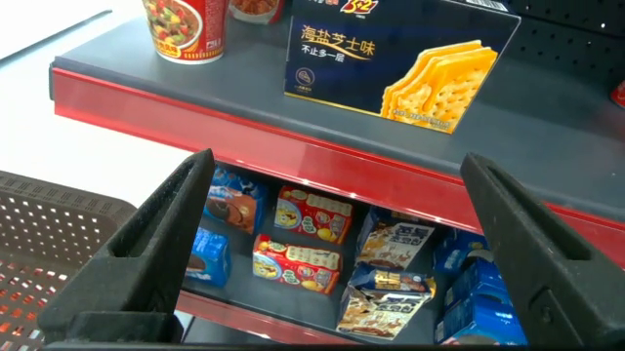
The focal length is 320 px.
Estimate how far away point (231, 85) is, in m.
0.273
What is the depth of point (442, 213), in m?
0.257
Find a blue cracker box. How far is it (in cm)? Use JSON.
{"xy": [209, 263], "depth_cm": 49.0}
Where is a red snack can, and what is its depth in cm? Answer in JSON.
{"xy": [186, 22], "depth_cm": 25.8}
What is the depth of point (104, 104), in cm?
26.2
